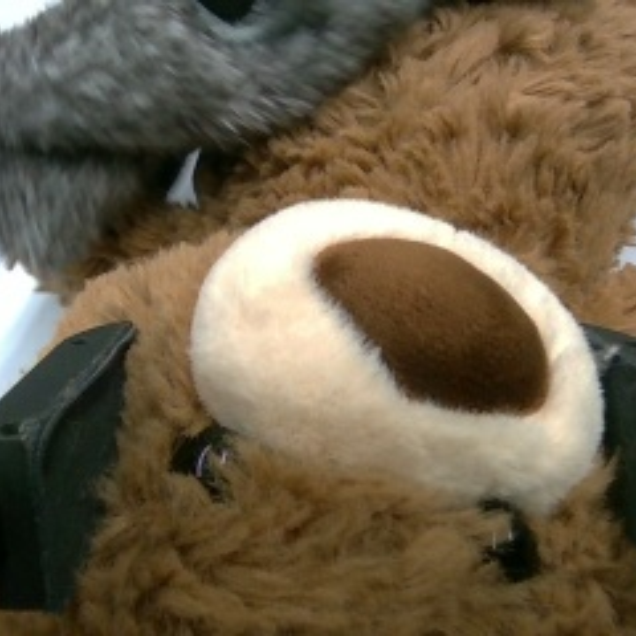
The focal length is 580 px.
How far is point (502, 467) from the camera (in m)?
0.071
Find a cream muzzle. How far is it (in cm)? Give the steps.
Pixel: (390, 345)
Edge pixels: (199, 296), (599, 398)
Size in the image = sqrt((599 - 199)^2 + (398 - 296)^2) = 413 px
Physical size ≈ 5.7 cm
Depth = focal length * physical size / size in the image = 580 * 5.7 / 413 = 8.0 cm
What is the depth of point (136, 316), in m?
0.096
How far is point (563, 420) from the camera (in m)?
0.073
